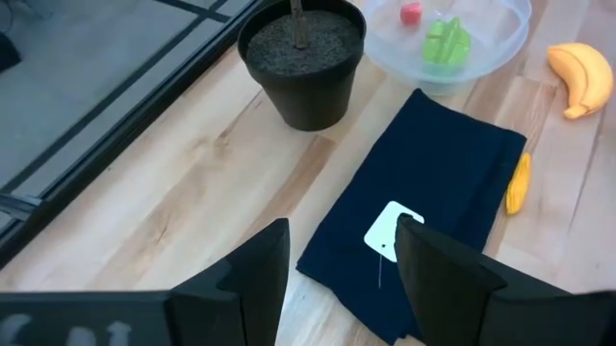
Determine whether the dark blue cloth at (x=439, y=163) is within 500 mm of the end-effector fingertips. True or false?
true

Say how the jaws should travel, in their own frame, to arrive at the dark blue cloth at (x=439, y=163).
right by 113 mm, down by 36 mm, forward by 191 mm

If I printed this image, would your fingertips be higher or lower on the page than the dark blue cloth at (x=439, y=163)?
lower

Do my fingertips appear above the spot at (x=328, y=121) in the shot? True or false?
false

